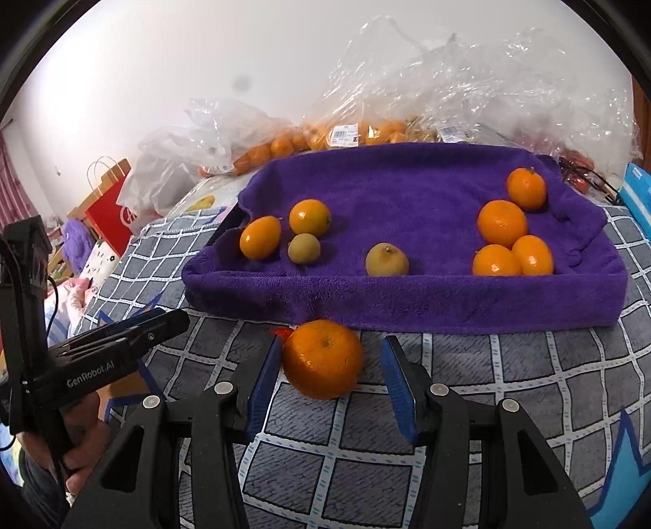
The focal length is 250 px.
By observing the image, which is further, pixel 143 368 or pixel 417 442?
pixel 143 368

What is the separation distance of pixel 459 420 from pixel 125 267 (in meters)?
0.405

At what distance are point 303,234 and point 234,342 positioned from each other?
93 mm

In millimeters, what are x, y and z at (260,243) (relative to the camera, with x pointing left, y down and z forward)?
(56, -27, 192)

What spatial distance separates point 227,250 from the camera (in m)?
0.197

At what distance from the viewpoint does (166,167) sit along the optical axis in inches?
17.66

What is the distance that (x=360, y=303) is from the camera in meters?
0.131

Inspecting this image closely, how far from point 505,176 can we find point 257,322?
0.946 ft

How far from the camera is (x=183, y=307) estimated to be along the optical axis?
0.194m

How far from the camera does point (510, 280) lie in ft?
0.343

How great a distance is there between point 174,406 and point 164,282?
213mm

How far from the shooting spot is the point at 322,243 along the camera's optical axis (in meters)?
0.203

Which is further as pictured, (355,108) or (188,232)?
(355,108)

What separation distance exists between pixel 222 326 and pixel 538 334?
0.218m

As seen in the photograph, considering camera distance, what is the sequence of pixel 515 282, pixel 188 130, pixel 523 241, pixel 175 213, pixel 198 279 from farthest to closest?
pixel 175 213, pixel 188 130, pixel 198 279, pixel 523 241, pixel 515 282

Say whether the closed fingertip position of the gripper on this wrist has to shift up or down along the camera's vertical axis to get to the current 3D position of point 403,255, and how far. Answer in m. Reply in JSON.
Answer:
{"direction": "up", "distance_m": 0.050}

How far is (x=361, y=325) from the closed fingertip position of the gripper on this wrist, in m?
0.023

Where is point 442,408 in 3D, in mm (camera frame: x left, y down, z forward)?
(-35, 41, 66)

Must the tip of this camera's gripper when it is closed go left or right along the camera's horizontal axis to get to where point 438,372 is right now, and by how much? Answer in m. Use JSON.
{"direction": "right", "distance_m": 0.057}

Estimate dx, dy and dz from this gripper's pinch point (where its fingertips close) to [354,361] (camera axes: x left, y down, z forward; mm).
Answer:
(-10, 3, -16)

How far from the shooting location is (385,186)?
24.9cm

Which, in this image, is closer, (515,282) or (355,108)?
(515,282)

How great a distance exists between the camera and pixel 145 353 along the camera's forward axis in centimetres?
12.0

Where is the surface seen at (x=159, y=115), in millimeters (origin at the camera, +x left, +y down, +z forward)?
(467, -441, 454)

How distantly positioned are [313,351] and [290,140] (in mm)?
404

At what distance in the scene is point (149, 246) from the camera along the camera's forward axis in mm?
295

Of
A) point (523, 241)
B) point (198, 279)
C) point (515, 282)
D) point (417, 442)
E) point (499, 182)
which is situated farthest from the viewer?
point (499, 182)
